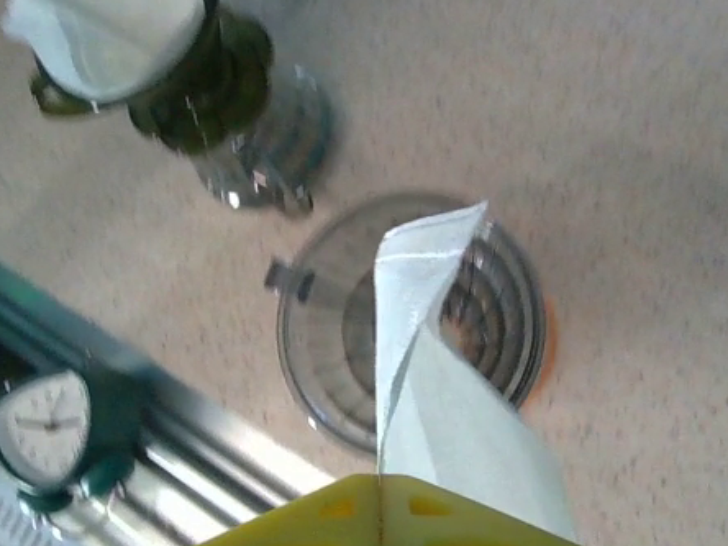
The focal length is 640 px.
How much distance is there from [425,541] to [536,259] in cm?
34.4

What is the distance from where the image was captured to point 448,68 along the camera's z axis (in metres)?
0.441

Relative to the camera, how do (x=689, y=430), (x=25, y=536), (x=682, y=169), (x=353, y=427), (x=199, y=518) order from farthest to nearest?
1. (x=25, y=536)
2. (x=199, y=518)
3. (x=682, y=169)
4. (x=689, y=430)
5. (x=353, y=427)

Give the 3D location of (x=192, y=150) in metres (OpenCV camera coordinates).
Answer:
(-0.099, -0.071, 0.371)

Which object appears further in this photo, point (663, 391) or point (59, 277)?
point (59, 277)

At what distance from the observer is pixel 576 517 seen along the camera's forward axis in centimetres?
36.1

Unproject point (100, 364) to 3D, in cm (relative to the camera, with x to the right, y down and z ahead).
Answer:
(-19.6, 6.8, 48.1)

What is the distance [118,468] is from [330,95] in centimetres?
29.4

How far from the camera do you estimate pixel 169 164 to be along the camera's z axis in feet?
1.632

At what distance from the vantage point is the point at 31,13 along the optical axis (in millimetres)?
316

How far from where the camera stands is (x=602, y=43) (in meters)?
0.411

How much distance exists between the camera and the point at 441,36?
0.448 meters

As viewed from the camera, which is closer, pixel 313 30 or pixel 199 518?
pixel 199 518

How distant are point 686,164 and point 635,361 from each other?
12.3 cm

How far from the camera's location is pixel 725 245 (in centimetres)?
36.5

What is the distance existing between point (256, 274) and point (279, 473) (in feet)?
0.445

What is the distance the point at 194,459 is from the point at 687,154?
37.5 centimetres

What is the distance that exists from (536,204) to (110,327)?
1.054 ft

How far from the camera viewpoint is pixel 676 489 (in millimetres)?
349

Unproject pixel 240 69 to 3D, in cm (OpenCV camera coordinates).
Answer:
(-7.2, -11.8, 37.2)

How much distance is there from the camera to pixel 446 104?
17.18 inches

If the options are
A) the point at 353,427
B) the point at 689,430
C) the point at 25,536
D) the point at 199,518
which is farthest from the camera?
the point at 25,536

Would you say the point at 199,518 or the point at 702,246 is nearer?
the point at 702,246
